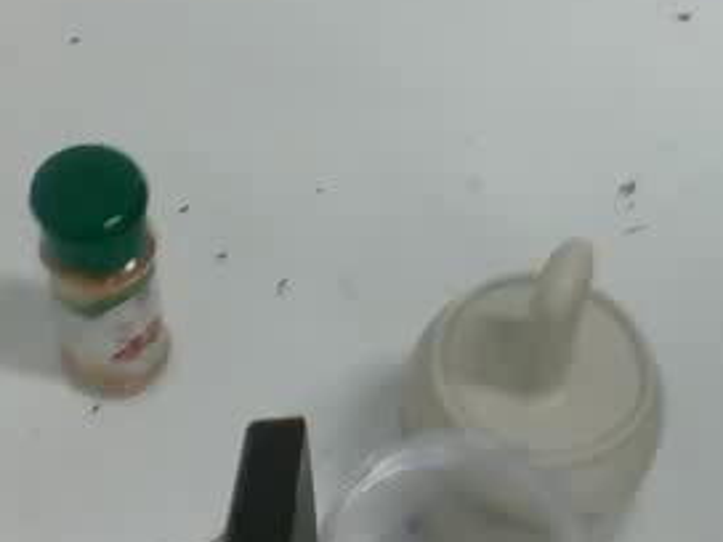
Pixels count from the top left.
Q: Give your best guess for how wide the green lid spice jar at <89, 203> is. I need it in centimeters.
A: 3.2 cm
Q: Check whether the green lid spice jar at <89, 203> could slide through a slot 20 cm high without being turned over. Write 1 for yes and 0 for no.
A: 1
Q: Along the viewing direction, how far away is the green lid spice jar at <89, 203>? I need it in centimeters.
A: 48.8 cm
